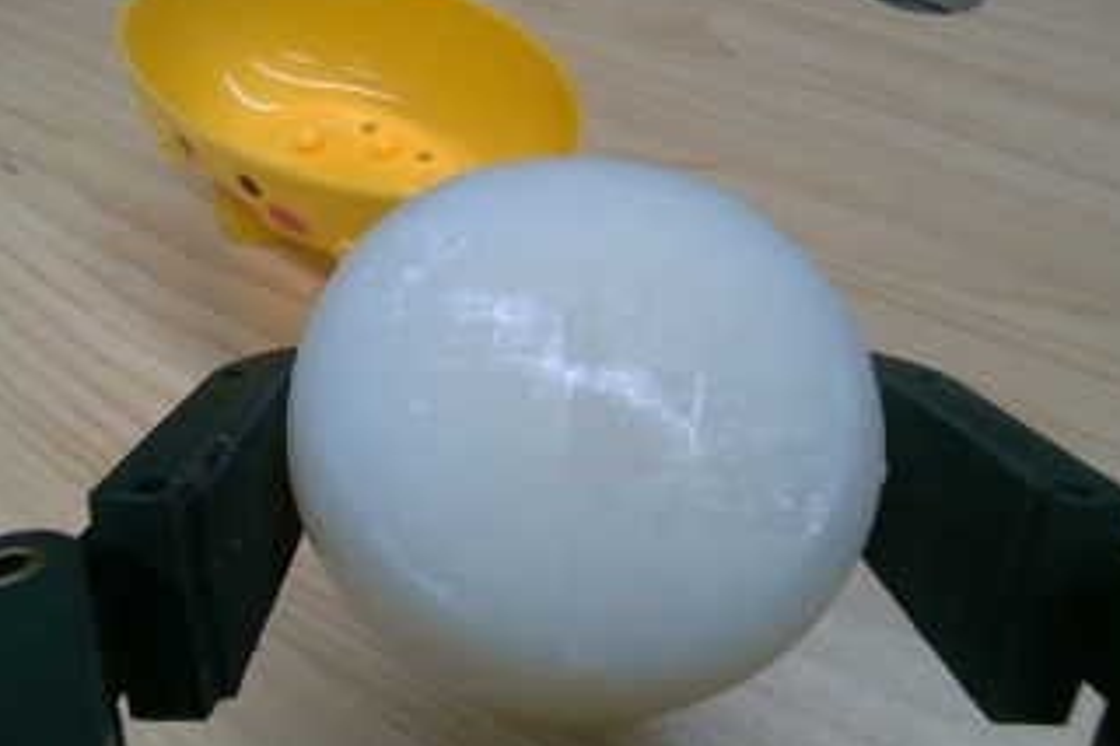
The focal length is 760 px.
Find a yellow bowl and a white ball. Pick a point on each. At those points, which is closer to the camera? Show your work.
Yellow bowl: pixel (341, 82), depth ≈ 20.8 cm
White ball: pixel (586, 418), depth ≈ 7.2 cm
Compare the depths: 7.2 < 20.8
Answer: white ball
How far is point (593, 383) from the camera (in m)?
0.073
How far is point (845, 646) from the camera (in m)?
0.150
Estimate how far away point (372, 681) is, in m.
0.147
